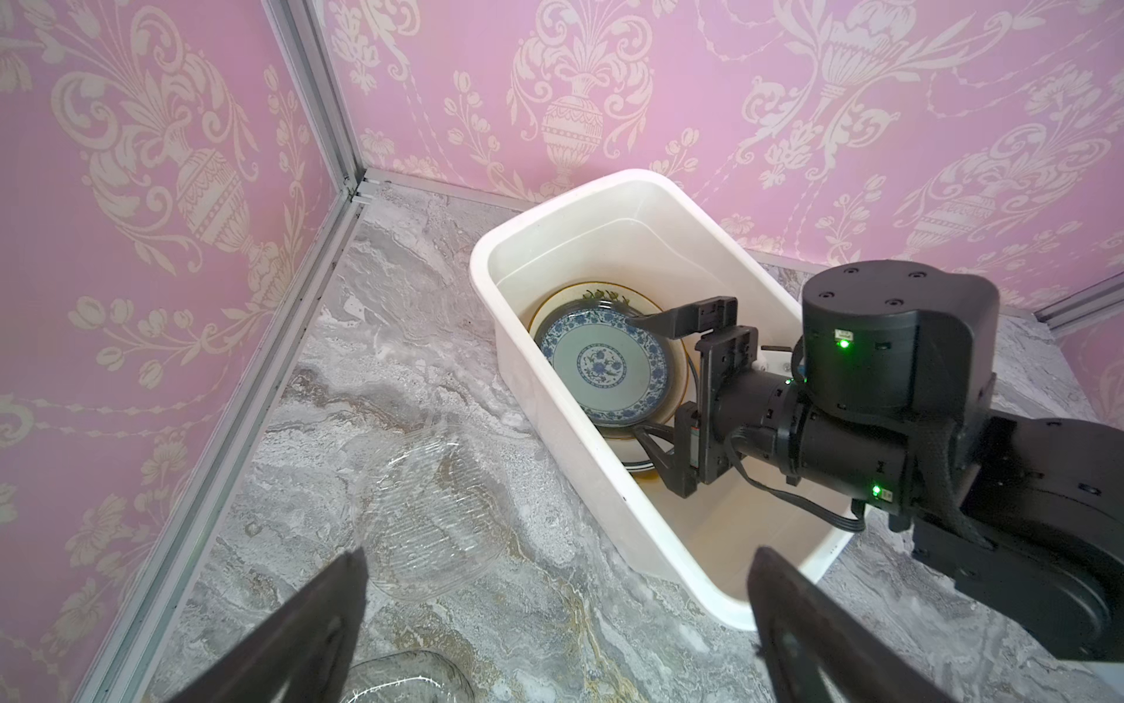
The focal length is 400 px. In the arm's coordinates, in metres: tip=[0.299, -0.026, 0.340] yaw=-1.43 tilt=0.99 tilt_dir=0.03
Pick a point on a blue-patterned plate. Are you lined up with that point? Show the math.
Blue-patterned plate: pixel (610, 359)
Going straight down, the gripper lands at: (496, 581)
Gap right in the picture ≈ 0.109 m
Gap up in the picture ≈ 0.199 m
Picture right, in the arm's axes = (cos(yaw), sin(yaw)) = (cos(-1.43), sin(-1.43)) = (0.140, -0.990)
Picture up, in the arm's axes = (-sin(yaw), cos(yaw)) = (0.990, 0.140)
Move = gap right × picture right + gap up × picture up = 0.109 × (0.140, -0.990) + 0.199 × (0.990, 0.140) = (0.212, -0.080) m
Goal = tip + move = (0.299, -0.026) + (0.212, -0.080) = (0.511, -0.106) m
Distance to move = √(0.212² + (-0.080)²) = 0.227 m
Lined up (within 0.02 m)? 0.227 ≥ 0.02, so no
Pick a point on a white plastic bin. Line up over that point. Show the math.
White plastic bin: pixel (626, 230)
Going straight down, the gripper lands at: (496, 581)
Gap right in the picture ≈ 0.115 m
Gap up in the picture ≈ 0.316 m
Picture right, in the arm's axes = (cos(yaw), sin(yaw)) = (cos(-1.43), sin(-1.43)) = (0.140, -0.990)
Picture up, in the arm's axes = (-sin(yaw), cos(yaw)) = (0.990, 0.140)
Move = gap right × picture right + gap up × picture up = 0.115 × (0.140, -0.990) + 0.316 × (0.990, 0.140) = (0.329, -0.070) m
Goal = tip + move = (0.299, -0.026) + (0.329, -0.070) = (0.628, -0.096) m
Distance to move = √(0.329² + (-0.070)²) = 0.336 m
Lined up before the move (within 0.02 m)? 0.336 ≥ 0.02, so no
